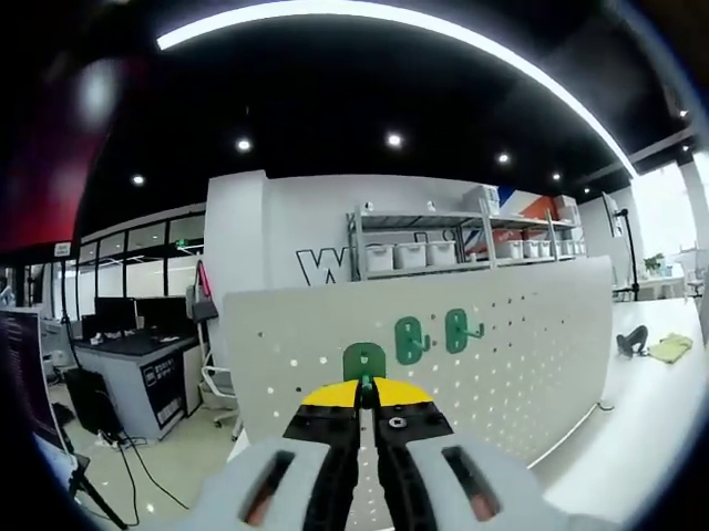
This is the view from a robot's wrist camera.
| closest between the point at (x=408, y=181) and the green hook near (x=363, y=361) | The green hook near (x=363, y=361) |
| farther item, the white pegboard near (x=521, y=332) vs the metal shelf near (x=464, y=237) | The metal shelf |
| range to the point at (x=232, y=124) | 2.01 meters |
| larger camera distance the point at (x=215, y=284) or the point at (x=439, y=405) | The point at (x=215, y=284) |
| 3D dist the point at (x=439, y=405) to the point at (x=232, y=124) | 3.00 meters |
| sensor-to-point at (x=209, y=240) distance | 2.14 meters |
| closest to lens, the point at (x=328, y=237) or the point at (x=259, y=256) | The point at (x=259, y=256) |
